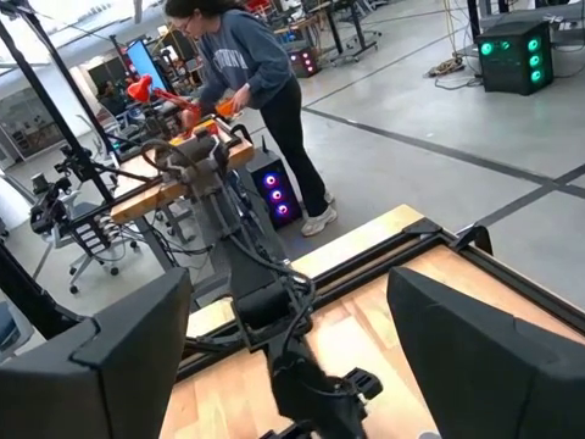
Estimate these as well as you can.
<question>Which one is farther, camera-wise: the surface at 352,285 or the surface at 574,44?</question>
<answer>the surface at 574,44</answer>
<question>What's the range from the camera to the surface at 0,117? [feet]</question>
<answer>14.2 ft</answer>
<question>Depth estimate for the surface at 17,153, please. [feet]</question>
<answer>14.6 ft</answer>
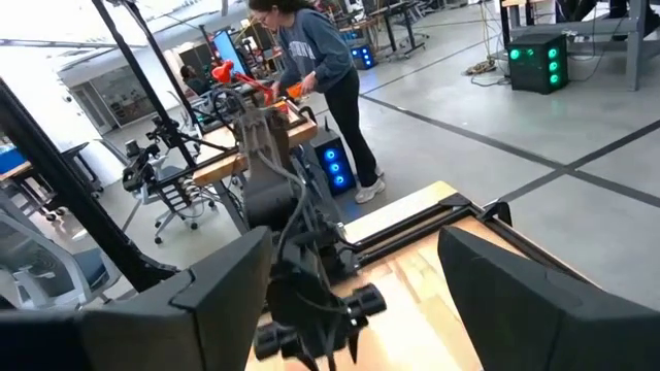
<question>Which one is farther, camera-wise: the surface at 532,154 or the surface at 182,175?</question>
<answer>the surface at 532,154</answer>
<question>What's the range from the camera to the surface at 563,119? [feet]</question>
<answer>8.9 ft</answer>
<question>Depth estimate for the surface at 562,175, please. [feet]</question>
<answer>7.0 ft</answer>
